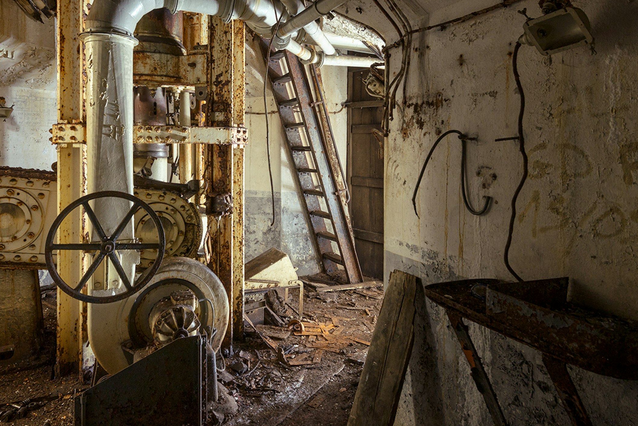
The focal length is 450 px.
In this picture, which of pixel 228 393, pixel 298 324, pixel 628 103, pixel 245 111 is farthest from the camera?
pixel 245 111

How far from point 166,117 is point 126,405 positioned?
2.71 metres

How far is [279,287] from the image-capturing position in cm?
525

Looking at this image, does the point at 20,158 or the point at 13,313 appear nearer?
the point at 13,313

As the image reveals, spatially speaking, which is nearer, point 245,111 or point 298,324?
point 298,324

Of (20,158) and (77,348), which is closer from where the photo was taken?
(77,348)

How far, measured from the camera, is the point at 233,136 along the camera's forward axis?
391 centimetres

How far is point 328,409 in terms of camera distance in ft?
11.2

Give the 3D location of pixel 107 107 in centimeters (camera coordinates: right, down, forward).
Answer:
(-148, -74, 294)

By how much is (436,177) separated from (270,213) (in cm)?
433

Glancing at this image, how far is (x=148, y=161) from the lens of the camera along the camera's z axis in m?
4.12

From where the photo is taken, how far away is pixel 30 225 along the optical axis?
11.3 ft

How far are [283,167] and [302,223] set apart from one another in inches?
35.4

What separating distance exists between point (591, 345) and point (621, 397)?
22.4 inches

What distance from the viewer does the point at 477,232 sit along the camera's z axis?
90.9 inches

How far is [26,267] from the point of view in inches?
139

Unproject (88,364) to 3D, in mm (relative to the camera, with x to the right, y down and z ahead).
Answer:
(-1898, 1209, 3684)

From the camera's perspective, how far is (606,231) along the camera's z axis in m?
1.75

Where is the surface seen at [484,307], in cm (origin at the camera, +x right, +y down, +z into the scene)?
(62, 34, 185)

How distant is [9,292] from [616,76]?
4.55 metres

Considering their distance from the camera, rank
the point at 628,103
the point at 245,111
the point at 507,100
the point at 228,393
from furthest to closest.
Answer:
the point at 245,111, the point at 228,393, the point at 507,100, the point at 628,103

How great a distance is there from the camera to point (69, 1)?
10.5ft

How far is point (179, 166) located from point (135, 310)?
2134 millimetres
